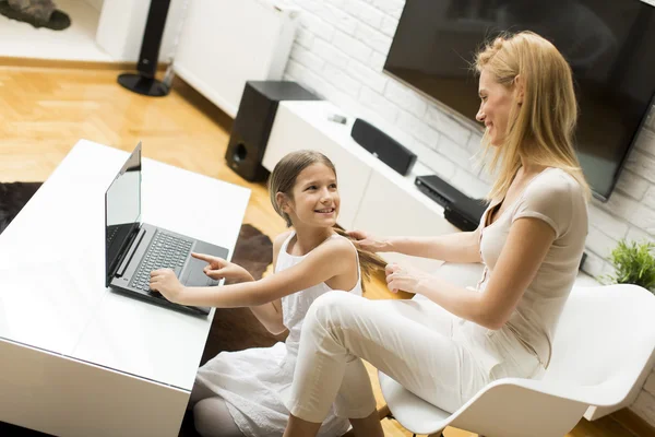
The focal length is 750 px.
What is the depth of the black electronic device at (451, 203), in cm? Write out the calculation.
Edges: (414, 181), (482, 215)
Real span ≈ 30.5 cm
Apparent span = sqrt((482 - 414)^2 + (215 - 181)^2) = 76 px
Depth = focal length * real span / apparent span = 750 * 30.5 / 76 = 301.0 cm
